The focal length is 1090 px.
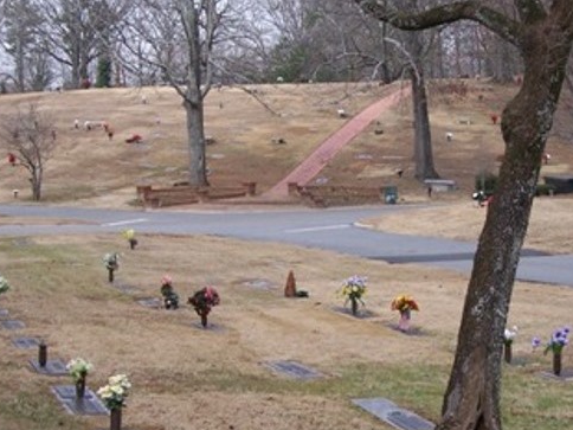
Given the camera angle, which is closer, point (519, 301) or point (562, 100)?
point (519, 301)

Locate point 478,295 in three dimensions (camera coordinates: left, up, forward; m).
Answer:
(-1.04, -0.43, 5.90)

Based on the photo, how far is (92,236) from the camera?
2518cm

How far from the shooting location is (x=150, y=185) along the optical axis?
44447mm

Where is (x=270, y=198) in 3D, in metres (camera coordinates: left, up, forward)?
(0.59, 0.62, 40.75)

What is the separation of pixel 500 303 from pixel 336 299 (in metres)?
11.1

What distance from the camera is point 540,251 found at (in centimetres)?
2443

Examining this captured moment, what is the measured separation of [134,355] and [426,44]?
29.1 meters

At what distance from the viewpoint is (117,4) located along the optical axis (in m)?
65.2

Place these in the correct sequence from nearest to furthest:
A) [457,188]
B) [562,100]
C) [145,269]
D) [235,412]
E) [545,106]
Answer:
1. [545,106]
2. [235,412]
3. [145,269]
4. [562,100]
5. [457,188]

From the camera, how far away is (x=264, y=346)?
42.4 ft

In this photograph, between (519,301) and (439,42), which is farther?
(439,42)

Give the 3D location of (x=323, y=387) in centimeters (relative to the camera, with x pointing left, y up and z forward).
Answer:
(-36, -166, 1068)

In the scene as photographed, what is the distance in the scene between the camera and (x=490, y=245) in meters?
5.93

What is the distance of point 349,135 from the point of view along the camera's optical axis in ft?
173

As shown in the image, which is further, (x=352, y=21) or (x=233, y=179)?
(x=233, y=179)

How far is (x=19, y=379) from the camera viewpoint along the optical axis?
10.3 metres

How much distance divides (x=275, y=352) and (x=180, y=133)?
145 ft

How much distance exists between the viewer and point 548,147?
47.4 metres

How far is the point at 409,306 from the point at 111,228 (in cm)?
1693

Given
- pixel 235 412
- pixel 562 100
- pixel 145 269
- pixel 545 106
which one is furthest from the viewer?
pixel 562 100

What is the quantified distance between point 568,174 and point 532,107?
111 ft

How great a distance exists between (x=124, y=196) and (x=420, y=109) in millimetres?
12186
